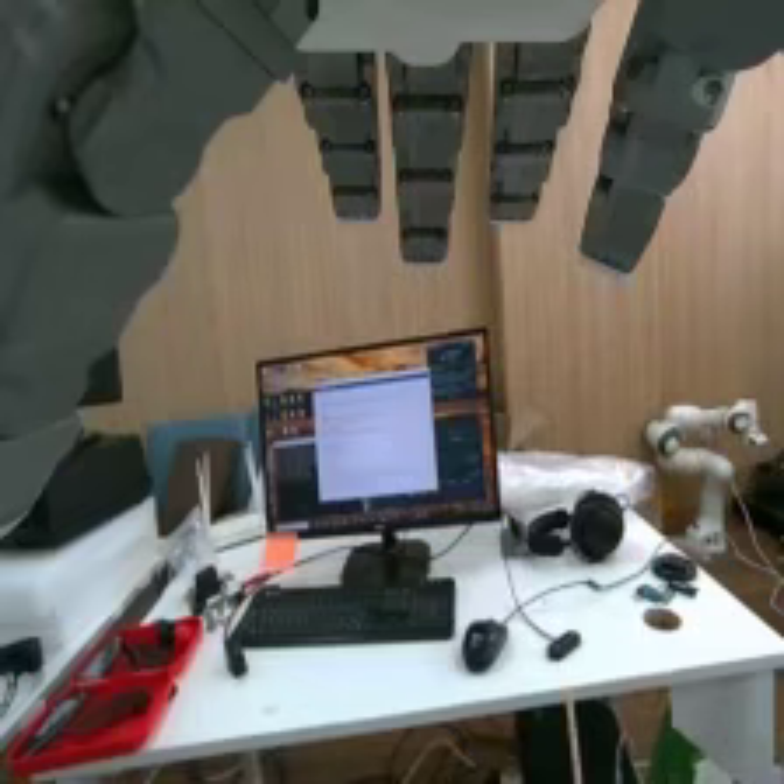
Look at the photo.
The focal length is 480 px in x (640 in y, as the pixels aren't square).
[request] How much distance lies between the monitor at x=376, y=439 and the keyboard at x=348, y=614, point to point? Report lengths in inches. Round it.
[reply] 11 in
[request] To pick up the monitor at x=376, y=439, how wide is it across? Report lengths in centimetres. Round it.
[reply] 51 cm
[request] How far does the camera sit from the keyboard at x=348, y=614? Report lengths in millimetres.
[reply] 936 mm
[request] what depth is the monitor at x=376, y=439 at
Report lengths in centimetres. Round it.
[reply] 107 cm
